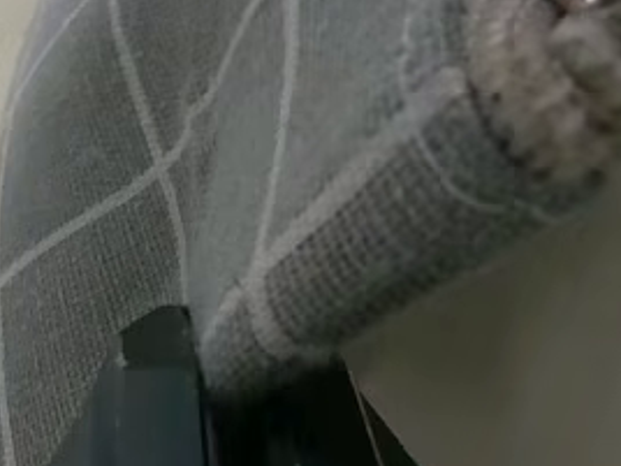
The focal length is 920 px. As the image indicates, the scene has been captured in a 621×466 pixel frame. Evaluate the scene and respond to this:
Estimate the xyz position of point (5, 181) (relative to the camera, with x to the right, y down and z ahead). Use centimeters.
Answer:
(-4.7, -0.8, 13.6)

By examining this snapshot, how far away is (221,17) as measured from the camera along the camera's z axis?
11.4 cm

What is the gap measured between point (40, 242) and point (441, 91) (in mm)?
79

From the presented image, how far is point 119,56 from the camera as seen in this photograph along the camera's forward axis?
0.425 ft

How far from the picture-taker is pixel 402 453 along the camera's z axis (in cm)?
6.8

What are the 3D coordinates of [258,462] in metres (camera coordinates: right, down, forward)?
(-0.004, 0.017, 0.066)

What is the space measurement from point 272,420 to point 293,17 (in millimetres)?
40

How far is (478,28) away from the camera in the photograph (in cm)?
6.4

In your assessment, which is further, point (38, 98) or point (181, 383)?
point (38, 98)

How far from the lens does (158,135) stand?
0.394 feet

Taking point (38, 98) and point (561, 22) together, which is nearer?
point (561, 22)

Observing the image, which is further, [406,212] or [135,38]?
[135,38]

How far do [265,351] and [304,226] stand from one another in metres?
0.01

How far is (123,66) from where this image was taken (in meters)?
0.13

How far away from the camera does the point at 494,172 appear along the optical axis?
0.205ft

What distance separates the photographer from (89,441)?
0.212 feet

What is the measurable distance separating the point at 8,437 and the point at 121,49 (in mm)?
57

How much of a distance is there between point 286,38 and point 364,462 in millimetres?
42

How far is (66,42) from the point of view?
0.14 meters

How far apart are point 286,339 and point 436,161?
0.02m

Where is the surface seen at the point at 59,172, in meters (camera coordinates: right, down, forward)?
(-0.036, -0.009, 0.129)
